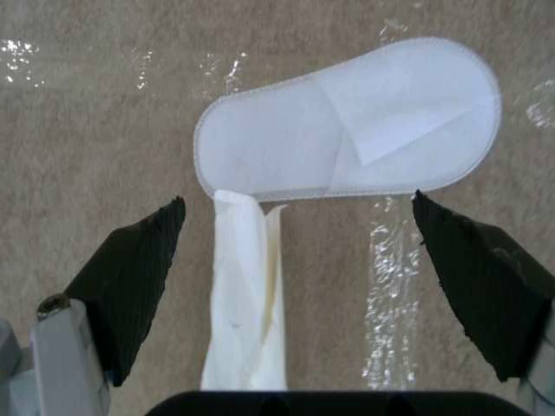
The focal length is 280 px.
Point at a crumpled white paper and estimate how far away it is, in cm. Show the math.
Location: (245, 301)
Opposite edges: (211, 290), (282, 294)
Size in pixels = sqrt((282 - 211)^2 + (294 - 290)^2) = 71 px
Actual size: about 5.5 cm
Depth = focal length * actual size / size in pixels = 280 * 5.5 / 71 = 21.7 cm
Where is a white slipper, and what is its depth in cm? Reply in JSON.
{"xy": [347, 121], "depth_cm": 26.3}
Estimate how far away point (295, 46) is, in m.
0.292
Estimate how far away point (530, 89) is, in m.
0.259
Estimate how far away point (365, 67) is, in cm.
27.2
